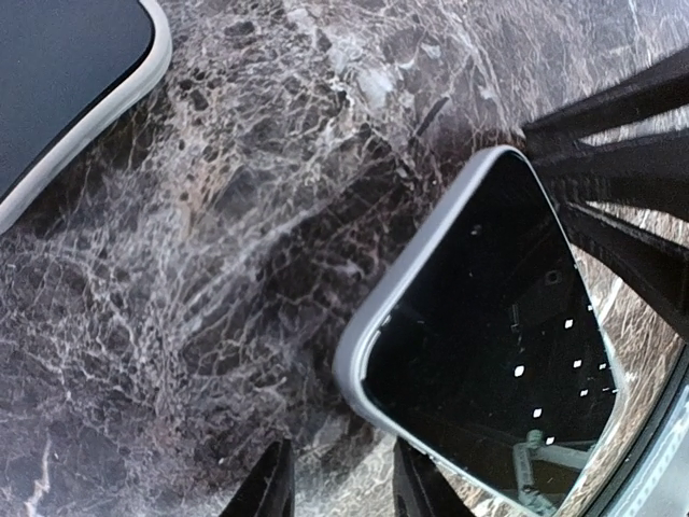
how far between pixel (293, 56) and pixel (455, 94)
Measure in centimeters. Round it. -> Around 5 cm
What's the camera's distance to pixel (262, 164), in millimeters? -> Around 87 mm
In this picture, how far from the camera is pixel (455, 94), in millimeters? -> Around 101 mm
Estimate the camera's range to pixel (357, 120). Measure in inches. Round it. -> Around 4 in
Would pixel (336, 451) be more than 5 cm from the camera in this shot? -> Yes
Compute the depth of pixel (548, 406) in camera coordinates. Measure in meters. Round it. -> Around 0.10 m
